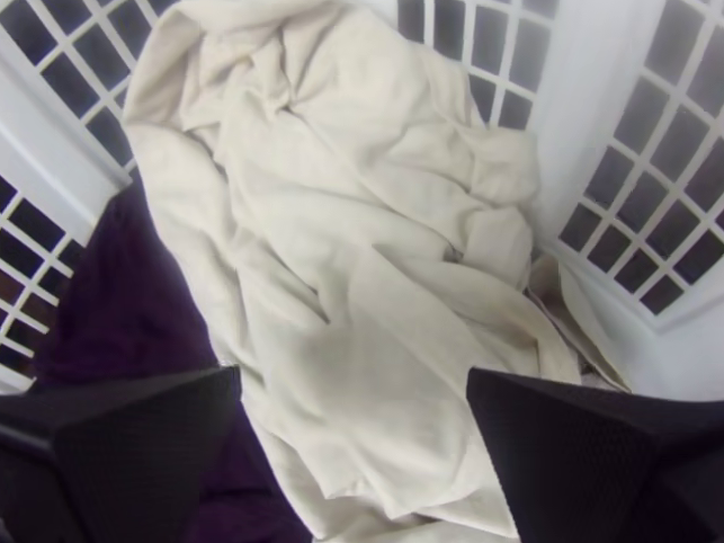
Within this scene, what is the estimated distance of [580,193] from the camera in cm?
17.1

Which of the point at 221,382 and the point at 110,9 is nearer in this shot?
the point at 221,382

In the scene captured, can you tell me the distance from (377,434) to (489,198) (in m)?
0.111

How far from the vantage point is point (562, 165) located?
16.8 cm

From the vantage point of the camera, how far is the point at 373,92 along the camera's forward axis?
0.161 m

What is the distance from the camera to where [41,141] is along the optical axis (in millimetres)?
132

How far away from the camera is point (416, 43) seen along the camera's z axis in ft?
0.547

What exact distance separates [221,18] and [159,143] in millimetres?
73

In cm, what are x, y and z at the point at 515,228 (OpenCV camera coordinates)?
(6.8, -1.9, 16.3)

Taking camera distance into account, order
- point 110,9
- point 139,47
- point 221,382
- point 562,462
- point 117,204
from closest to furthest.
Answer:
point 562,462 → point 221,382 → point 110,9 → point 139,47 → point 117,204

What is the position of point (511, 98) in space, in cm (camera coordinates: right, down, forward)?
(7.3, -8.5, 16.7)

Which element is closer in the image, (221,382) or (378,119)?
(221,382)

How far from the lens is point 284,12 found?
0.136 m

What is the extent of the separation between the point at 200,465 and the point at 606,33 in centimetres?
19.7

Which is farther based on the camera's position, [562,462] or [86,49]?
[86,49]

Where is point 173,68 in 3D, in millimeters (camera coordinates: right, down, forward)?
(-91, -100, 154)

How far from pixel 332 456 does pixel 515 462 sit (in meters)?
0.073

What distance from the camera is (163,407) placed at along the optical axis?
67 mm

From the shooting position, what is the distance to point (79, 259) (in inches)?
7.09

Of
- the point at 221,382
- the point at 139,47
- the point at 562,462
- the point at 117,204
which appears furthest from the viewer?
the point at 117,204

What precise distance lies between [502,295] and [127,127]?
19.2cm

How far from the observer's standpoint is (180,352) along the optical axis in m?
0.178

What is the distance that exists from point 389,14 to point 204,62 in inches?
3.73
